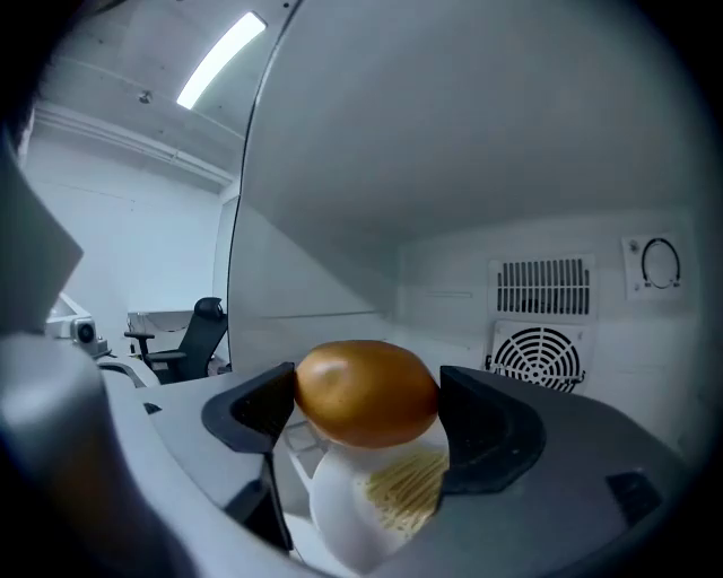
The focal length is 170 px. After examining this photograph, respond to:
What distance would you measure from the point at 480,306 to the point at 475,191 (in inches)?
4.44

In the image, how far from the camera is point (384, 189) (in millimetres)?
106

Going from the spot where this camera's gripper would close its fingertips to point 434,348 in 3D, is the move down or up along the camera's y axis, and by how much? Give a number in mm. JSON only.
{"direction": "down", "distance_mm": 23}

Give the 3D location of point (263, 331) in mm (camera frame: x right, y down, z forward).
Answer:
(-89, 41, 137)

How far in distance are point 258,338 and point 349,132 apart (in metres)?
0.163

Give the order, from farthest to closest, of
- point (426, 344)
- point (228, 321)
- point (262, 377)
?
point (426, 344)
point (228, 321)
point (262, 377)

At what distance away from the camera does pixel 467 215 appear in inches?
4.96

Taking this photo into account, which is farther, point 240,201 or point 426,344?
point 426,344

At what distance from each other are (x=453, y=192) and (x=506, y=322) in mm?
126

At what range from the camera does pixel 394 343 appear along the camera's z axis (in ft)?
0.760

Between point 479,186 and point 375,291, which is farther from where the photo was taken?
point 375,291

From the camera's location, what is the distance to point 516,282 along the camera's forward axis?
0.127 m

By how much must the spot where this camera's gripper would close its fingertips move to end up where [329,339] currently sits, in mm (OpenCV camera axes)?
(-29, 5, 71)

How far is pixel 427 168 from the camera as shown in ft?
0.272

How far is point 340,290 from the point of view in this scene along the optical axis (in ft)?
0.613

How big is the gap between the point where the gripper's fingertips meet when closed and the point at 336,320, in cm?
8.1

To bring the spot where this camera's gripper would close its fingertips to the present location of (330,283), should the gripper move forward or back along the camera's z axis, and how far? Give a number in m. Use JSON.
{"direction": "forward", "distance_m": 0.073}

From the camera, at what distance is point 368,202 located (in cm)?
12.5

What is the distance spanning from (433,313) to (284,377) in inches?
6.87

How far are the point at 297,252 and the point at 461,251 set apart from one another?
170 millimetres

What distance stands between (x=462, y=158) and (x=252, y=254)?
16.6 centimetres

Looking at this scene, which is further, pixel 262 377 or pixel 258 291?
pixel 258 291

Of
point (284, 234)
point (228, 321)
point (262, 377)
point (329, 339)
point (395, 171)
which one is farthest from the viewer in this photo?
point (329, 339)

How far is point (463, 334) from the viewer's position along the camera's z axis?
16.5 centimetres

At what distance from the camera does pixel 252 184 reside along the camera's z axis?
0.101m

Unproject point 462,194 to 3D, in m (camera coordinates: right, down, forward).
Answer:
(0.070, -0.063, 0.101)

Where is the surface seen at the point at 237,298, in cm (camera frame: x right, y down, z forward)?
(-10.6, 1.1, 12.5)
